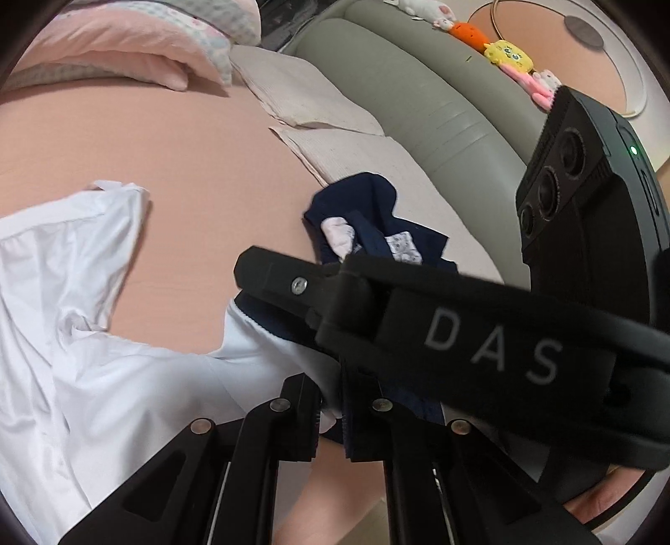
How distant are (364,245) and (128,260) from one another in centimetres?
29.3

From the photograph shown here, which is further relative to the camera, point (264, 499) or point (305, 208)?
point (305, 208)

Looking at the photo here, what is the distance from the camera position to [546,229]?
76 millimetres

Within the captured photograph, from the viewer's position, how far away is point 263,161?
1.373 ft

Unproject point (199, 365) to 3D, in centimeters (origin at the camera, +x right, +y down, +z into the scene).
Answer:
(-10.5, 6.2, 18.0)

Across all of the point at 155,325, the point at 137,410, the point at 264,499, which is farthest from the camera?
the point at 155,325

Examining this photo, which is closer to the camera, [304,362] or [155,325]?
[304,362]

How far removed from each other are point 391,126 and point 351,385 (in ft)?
2.974

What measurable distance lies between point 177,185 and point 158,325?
0.196 m

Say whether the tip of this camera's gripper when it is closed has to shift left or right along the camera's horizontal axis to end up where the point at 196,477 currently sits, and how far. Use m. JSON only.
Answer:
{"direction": "left", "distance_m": 0.034}

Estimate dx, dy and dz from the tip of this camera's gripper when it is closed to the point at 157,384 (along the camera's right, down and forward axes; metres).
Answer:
(-0.129, 0.037, 0.019)

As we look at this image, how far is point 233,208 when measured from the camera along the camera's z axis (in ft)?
1.061

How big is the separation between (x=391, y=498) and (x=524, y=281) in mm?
829

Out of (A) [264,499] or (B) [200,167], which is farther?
(B) [200,167]

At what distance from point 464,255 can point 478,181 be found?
0.906 ft

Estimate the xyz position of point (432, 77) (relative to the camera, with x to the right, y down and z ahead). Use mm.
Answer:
(359, -745, 641)

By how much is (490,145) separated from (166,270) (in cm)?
86.4

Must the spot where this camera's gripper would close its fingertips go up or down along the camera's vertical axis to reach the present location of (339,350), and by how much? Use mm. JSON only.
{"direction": "up", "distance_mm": 23}

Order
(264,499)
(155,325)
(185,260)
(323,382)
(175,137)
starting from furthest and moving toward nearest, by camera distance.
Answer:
(175,137)
(185,260)
(155,325)
(323,382)
(264,499)

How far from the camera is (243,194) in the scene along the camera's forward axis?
0.347m

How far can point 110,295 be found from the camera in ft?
0.544

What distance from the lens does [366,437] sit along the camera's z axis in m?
0.069

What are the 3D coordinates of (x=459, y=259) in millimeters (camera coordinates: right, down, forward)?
(298, -64, 546)

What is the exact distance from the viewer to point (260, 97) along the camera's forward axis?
54.4cm

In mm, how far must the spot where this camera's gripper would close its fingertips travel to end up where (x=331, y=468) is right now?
177

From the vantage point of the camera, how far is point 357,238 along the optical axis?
1.197ft

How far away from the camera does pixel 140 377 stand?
0.148 m
